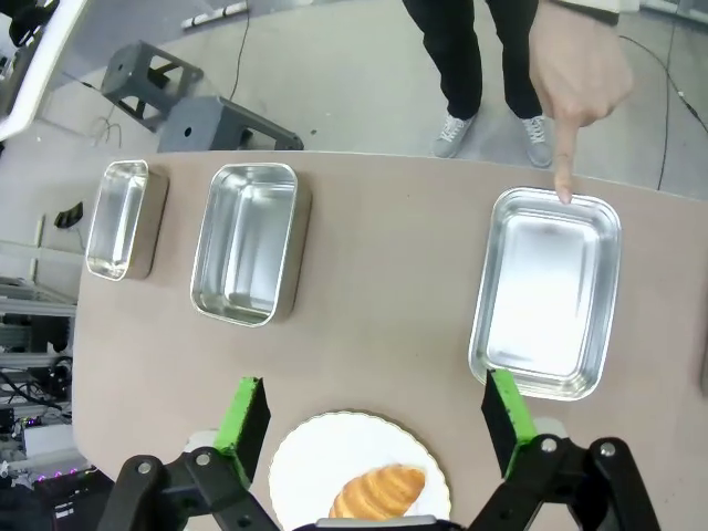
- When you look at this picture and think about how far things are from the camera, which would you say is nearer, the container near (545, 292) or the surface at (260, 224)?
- The container near (545, 292) is in front.
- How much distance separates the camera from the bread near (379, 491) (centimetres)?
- I'd say 37.3 cm.
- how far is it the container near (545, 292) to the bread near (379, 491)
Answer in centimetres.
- Just about 26.8 cm.
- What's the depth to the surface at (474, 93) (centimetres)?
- 114.9 cm from the camera.
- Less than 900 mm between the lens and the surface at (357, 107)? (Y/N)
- N
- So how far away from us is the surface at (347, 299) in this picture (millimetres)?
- 450 mm, roughly.
